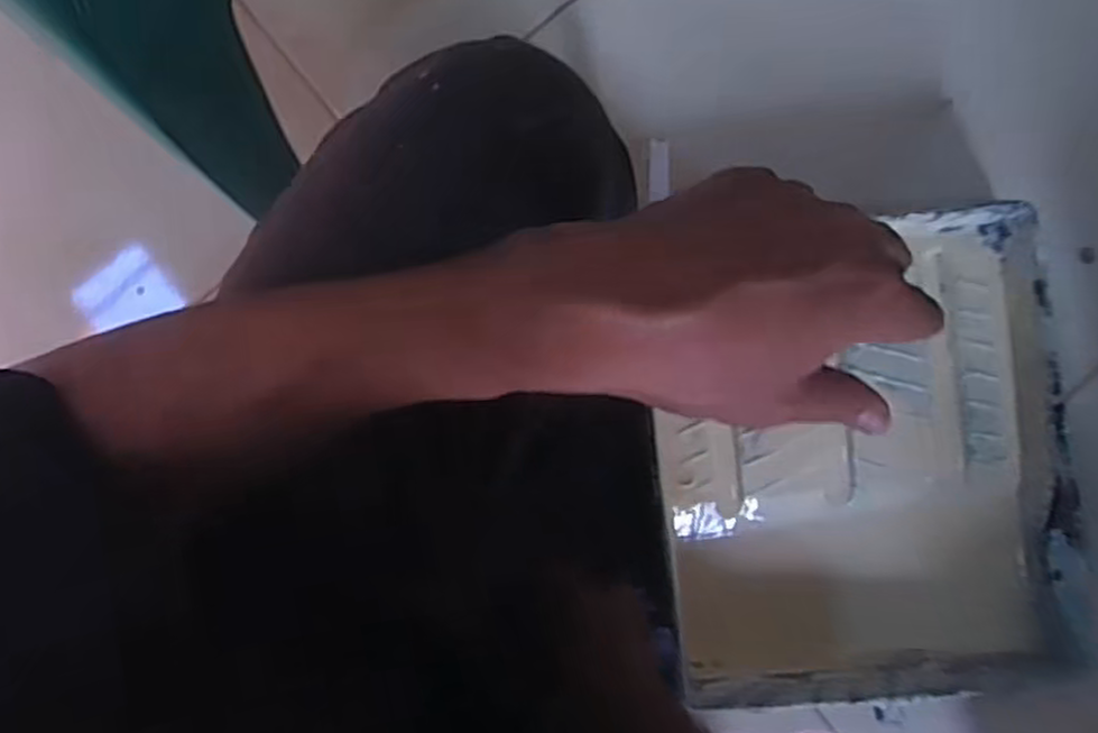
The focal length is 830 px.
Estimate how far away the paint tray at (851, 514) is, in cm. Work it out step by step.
Opposite edges: (882, 217), (879, 701)
Physical span ≈ 34.9 cm
Apparent span = √((882 − 879)² + (701 − 217)²) = 484 px
Distance from the camera = focal length × physical span / apparent span = 830 × 34.9 / 484 = 59.8 cm
